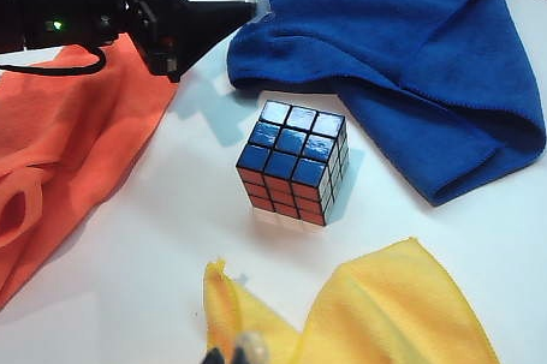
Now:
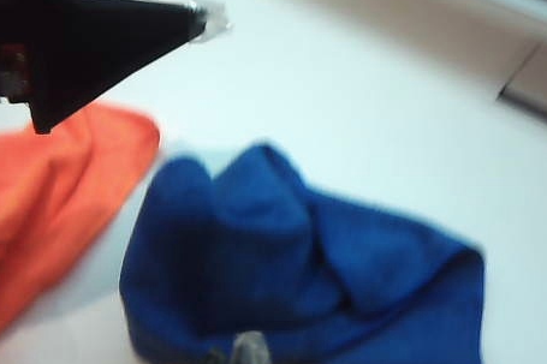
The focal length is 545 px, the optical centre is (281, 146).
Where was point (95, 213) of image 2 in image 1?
[135, 132]
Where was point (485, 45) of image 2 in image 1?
out of view
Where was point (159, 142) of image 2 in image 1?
hidden
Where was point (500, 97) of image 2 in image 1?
out of view
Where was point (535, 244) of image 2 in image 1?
out of view
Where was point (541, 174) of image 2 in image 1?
out of view
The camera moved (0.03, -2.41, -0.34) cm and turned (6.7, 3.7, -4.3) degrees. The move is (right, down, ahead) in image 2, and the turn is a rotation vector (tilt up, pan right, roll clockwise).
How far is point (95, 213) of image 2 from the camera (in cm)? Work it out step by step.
Same point in image 1: (135, 132)
Lens distortion: small
Corrected for the turn = (135, 132) rotated by (-6.7, -3.7, 4.3) degrees = (95, 184)
Disparity in y = 184 − 213 = -29 px
Pixels from centre = 184 − 146 = 38 px
Depth = (focal length × move down − pixels from centre × move ahead) / disparity = (545 × (-2.41) − 38 × (-0.34)) / (-29) = (-1313.45 − (-12.92)) / (-29) = -1300.53 / (-29) = 44.8 cm
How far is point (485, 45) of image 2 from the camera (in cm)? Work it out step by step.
Same point in image 1: out of view, so can't triangulate
Estimated depth ≈ 56.1 cm
